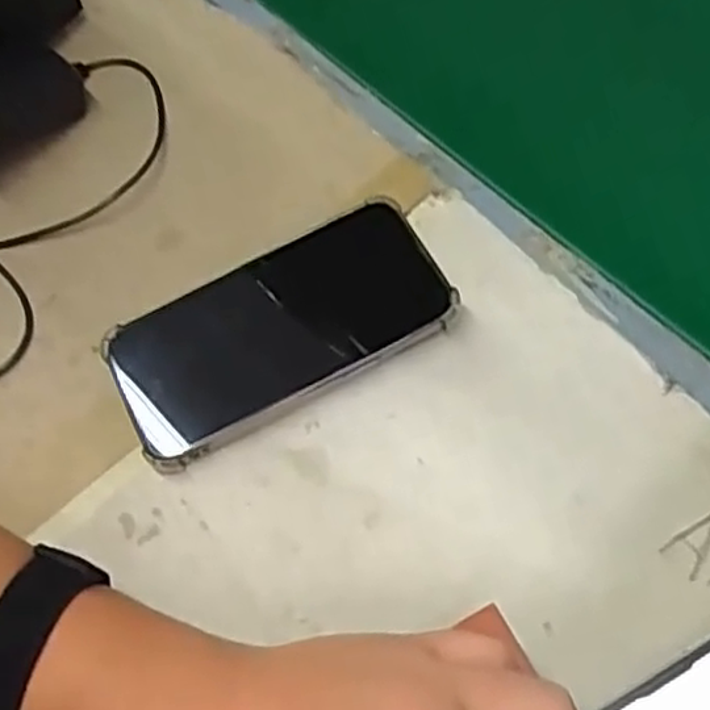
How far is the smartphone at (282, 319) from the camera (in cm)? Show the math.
Opposite edges: (127, 409), (428, 250)
Real span across the view: about 16.3 cm
Apparent span = sqrt((428 - 127)^2 + (409 - 250)^2) = 340 px
Focal length: about 910 px
Depth = focal length * real span / apparent span = 910 * 16.3 / 340 = 43.6 cm
